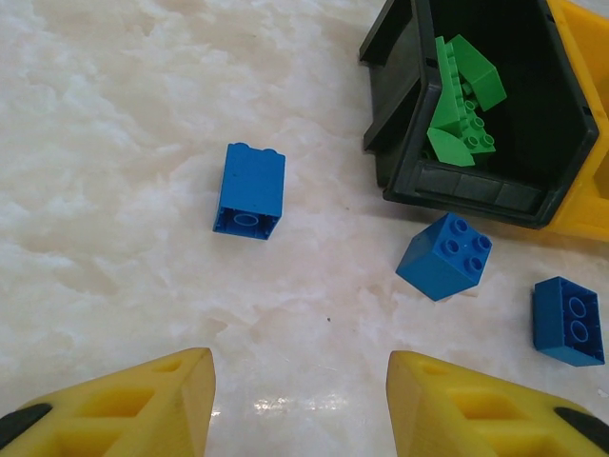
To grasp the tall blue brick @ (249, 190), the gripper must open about 1.3 inches.
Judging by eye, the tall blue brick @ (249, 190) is 7.5 inches from the camera.
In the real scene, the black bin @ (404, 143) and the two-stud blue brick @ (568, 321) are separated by 6.3 inches, point to point.
